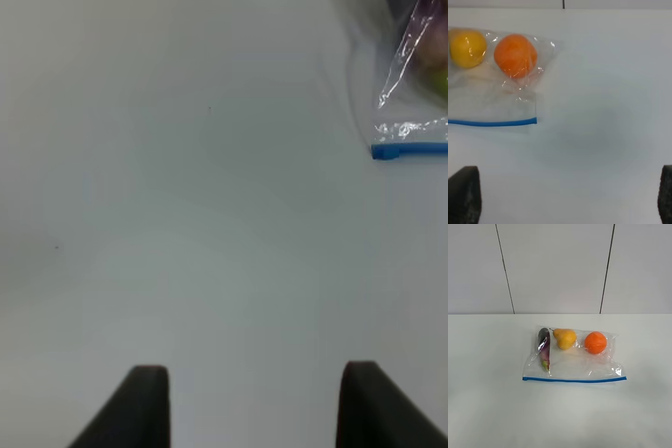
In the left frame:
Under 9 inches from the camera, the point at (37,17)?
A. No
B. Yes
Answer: A. No
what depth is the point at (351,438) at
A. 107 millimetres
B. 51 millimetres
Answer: A. 107 millimetres
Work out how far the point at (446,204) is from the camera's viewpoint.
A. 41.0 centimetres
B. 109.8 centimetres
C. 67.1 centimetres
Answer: A. 41.0 centimetres
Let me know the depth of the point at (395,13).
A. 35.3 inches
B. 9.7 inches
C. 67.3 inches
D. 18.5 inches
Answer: D. 18.5 inches
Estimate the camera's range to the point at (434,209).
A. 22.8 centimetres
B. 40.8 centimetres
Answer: B. 40.8 centimetres
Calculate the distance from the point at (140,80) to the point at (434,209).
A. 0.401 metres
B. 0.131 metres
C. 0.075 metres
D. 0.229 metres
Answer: D. 0.229 metres
